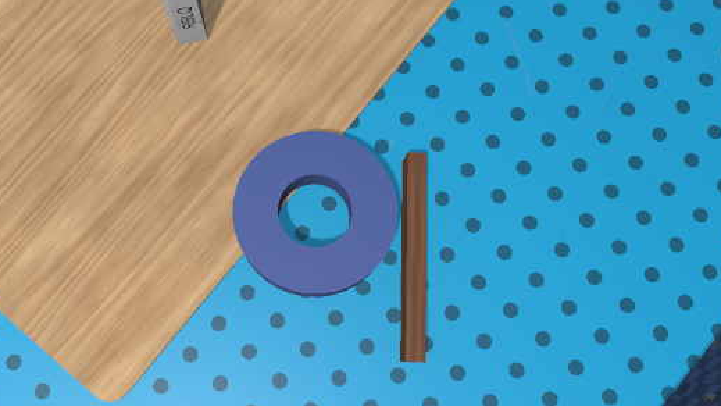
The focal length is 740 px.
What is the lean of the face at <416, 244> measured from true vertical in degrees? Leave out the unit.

90

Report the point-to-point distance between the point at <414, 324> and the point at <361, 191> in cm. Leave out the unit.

6.1

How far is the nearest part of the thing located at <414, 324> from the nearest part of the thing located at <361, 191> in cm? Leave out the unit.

0.5

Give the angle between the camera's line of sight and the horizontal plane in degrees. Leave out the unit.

77

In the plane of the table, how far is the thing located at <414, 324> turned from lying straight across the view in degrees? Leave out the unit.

89

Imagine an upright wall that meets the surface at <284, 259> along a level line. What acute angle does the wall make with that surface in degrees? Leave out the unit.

90

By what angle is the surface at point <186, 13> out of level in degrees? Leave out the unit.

90

